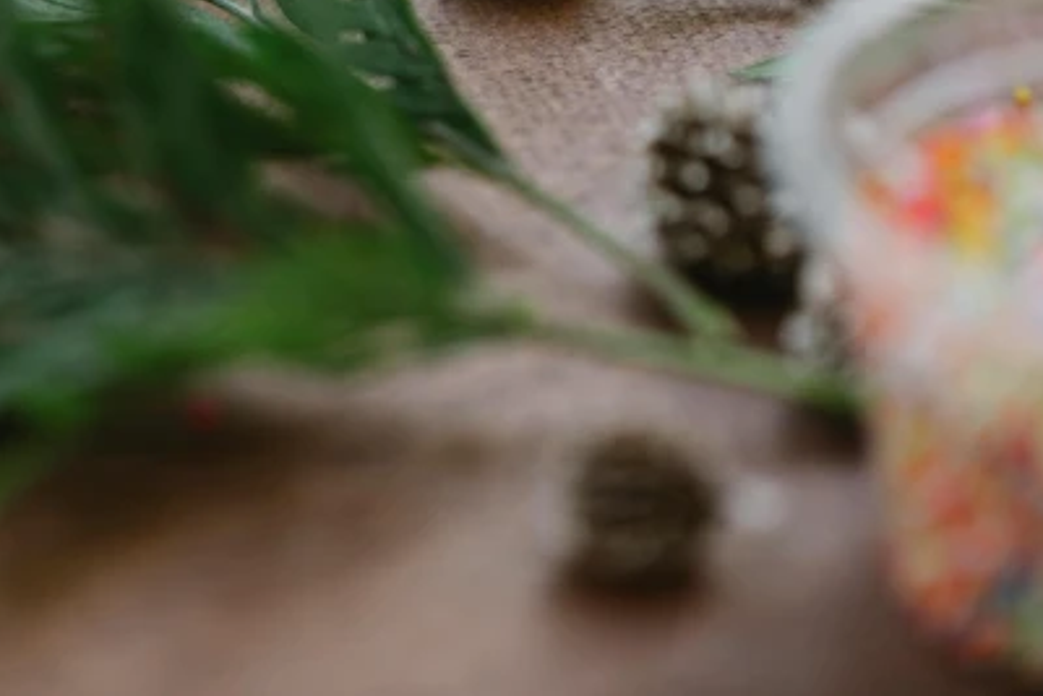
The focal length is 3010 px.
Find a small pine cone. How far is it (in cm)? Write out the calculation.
Pixel: (720, 196)
Opposite edges: (687, 89), (752, 298)
Size in pixels = √((752 − 687)² + (298 − 89)²) = 219 px
True size ≈ 1.9 cm
Distance = focal length × true size ÷ size in pixels = 3010 × 1.9 ÷ 219 = 26.1 cm
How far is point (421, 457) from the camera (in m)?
0.251
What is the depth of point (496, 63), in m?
0.294
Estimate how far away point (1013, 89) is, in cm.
26.1
